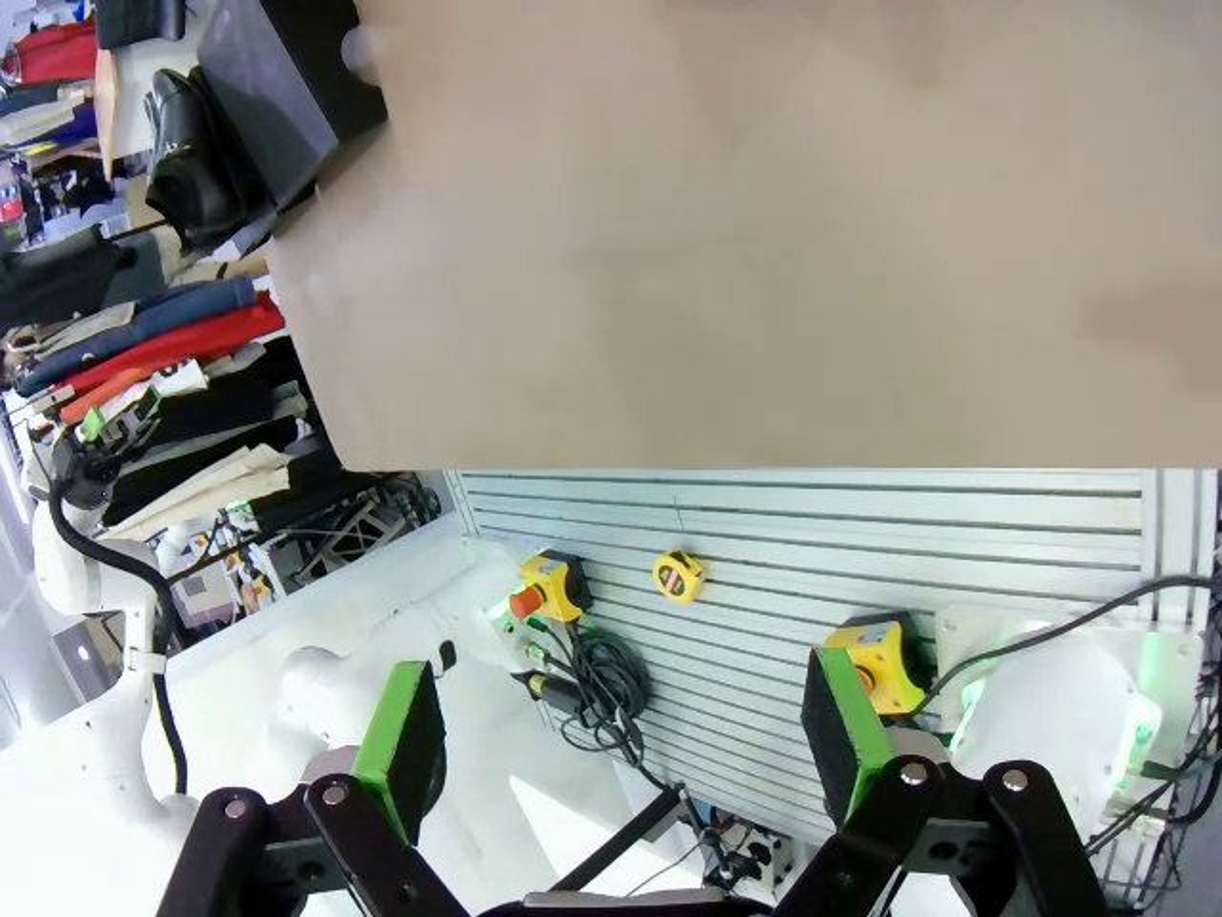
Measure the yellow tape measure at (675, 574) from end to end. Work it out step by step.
True size ≈ 5.9 cm
Endpoints: (654, 564), (699, 586)
Apparent size = sqrt((699 - 654)^2 + (586 - 564)^2) = 50 px
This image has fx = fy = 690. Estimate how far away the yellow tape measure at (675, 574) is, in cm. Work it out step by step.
Depth = focal length * true size / apparent size = 690 * 5.9 / 50 = 81.4 cm
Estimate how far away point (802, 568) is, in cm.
65.8
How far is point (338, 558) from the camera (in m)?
3.47
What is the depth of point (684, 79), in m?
0.38
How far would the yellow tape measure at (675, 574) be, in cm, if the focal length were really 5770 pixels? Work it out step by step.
Depth = focal length * true size / apparent size = 5770 * 5.9 / 50 = 680.9 cm
